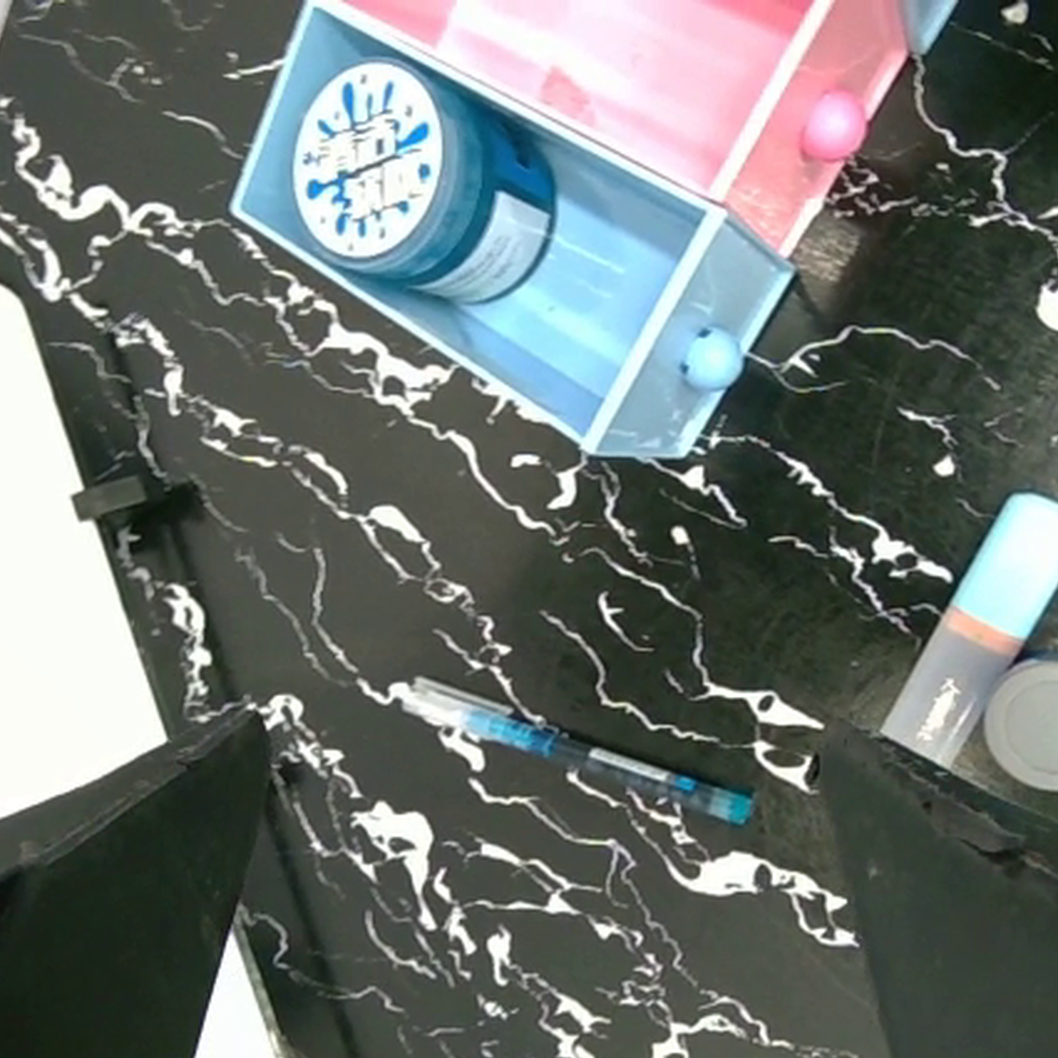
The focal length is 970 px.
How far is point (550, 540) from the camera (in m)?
0.37
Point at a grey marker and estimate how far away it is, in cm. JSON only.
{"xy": [979, 656], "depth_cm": 28.9}
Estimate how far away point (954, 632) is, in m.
0.29
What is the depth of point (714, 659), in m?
0.34
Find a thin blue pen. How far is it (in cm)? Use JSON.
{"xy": [577, 753], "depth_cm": 36.0}
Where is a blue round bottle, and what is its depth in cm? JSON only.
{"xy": [415, 175], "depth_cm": 29.7}
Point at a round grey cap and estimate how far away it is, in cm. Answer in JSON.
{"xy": [1054, 721], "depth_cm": 23.9}
